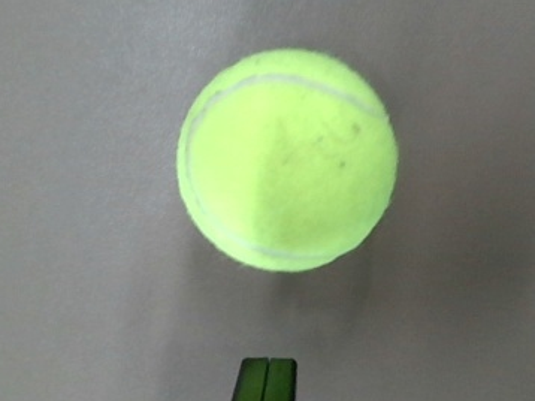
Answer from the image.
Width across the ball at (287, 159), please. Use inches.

2.6

